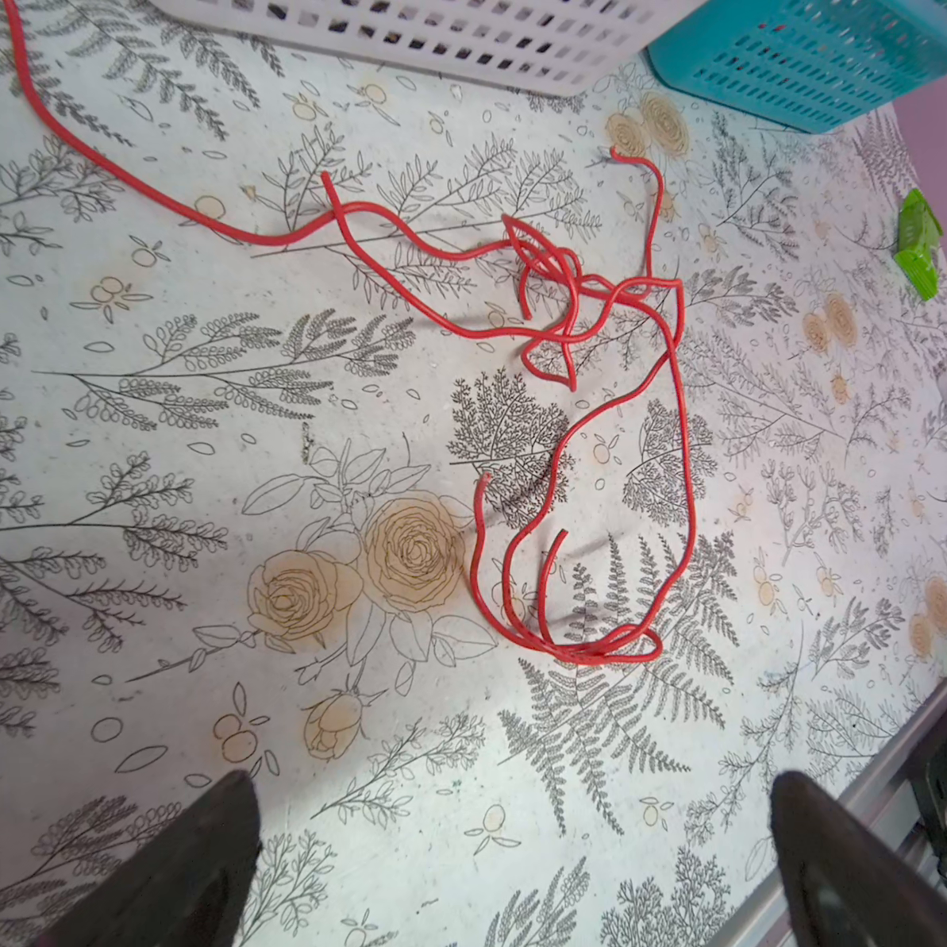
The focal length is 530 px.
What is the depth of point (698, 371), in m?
0.283
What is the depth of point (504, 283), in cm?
22.9
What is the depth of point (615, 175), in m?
0.279
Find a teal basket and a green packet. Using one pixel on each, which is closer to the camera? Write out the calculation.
Teal basket: pixel (826, 54), depth ≈ 30.1 cm
Green packet: pixel (921, 244), depth ≈ 43.5 cm
Comparison: 30.1 < 43.5
Closer: teal basket
